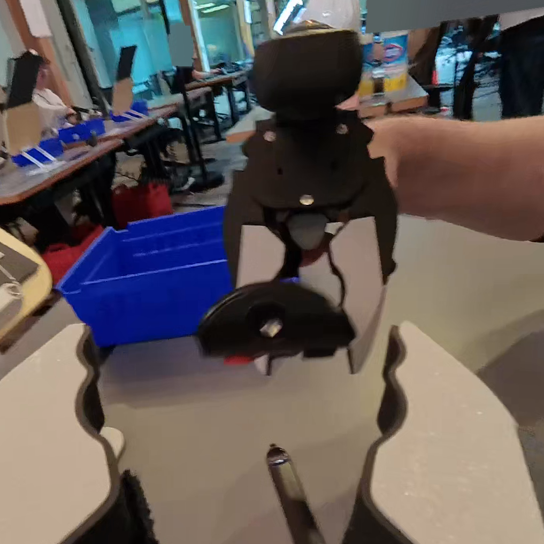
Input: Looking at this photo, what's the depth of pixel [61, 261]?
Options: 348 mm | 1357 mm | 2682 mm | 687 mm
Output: 2682 mm
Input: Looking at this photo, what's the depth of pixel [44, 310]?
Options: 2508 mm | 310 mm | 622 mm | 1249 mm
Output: 2508 mm
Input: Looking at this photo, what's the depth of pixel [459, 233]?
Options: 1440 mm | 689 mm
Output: 689 mm
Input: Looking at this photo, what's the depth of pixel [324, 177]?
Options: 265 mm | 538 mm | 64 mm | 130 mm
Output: 265 mm
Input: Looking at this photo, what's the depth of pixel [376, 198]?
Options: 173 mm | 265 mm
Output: 265 mm
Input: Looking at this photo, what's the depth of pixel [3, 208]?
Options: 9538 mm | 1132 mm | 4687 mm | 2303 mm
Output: 2303 mm
